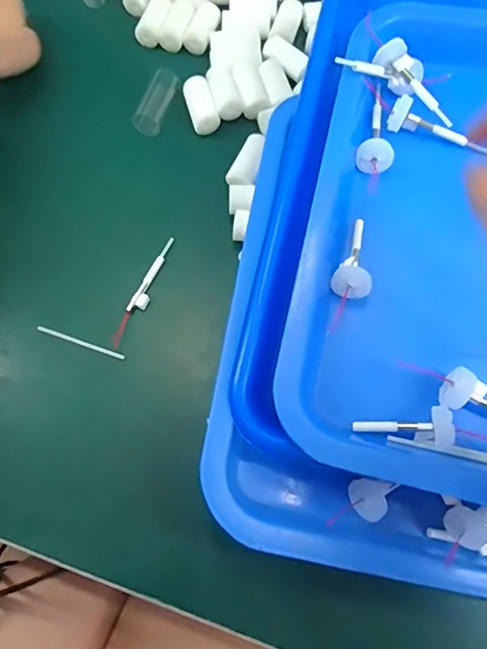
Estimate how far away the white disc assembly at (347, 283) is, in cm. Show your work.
Edge pixels: (361, 219), (328, 334)
Actual size ≈ 6.5 cm
Size in pixels = sqrt((361 - 328)^2 + (334 - 219)^2) = 120 px
Focal length ≈ 500 px
Depth = focal length * actual size / size in pixels = 500 * 6.5 / 120 = 27.1 cm
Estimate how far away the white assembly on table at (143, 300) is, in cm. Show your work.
Edge pixels: (173, 237), (114, 349)
Actual size ≈ 8.4 cm
Size in pixels = sqrt((173 - 114)^2 + (349 - 237)^2) = 127 px
Depth = focal length * actual size / size in pixels = 500 * 8.4 / 127 = 33.1 cm
